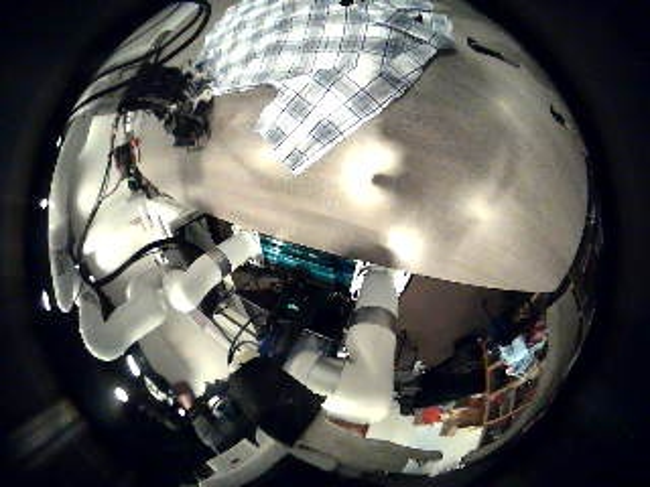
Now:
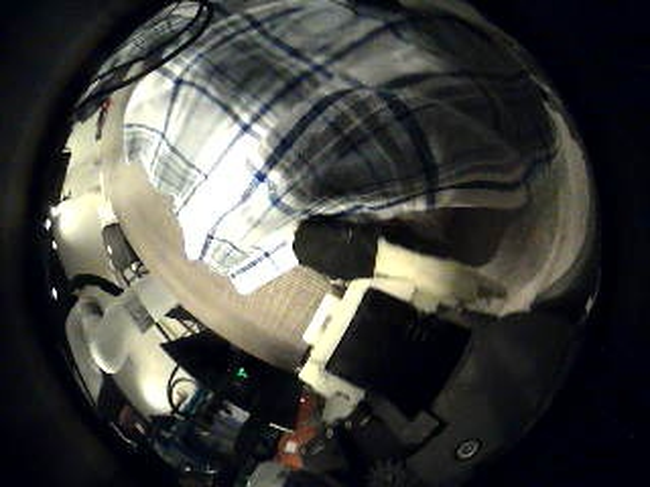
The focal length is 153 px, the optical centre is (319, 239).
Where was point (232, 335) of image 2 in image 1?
[294, 225]
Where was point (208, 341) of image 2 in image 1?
[269, 291]
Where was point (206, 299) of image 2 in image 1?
[283, 203]
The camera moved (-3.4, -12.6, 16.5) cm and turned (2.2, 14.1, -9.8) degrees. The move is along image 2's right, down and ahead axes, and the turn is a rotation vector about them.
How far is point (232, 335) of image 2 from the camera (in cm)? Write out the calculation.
Same point in image 1: (294, 225)
Lens distortion: too large to triangulate
Estimated depth ≈ 12.0 cm
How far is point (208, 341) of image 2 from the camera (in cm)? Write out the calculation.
Same point in image 1: (269, 291)
Lens distortion: too large to triangulate
Estimated depth ≈ 33.6 cm
